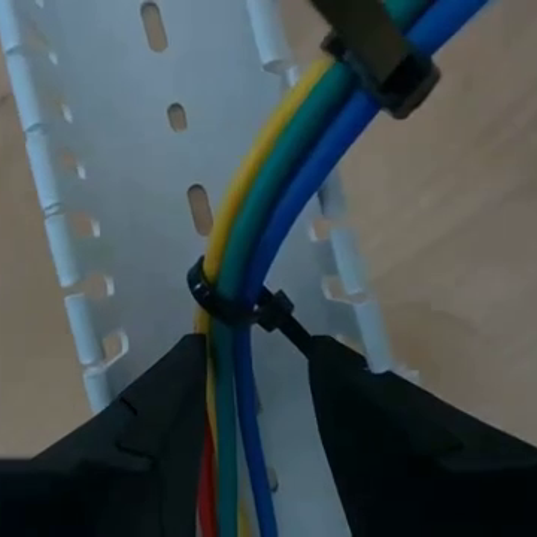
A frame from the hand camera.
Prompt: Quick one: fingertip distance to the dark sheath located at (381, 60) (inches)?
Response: I estimate 3 in.

